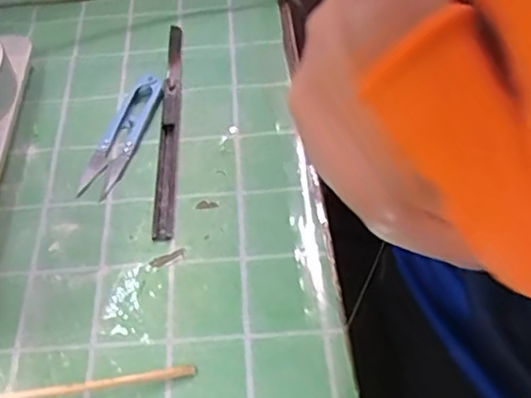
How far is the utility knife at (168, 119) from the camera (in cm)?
38.5
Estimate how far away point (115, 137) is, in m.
0.374
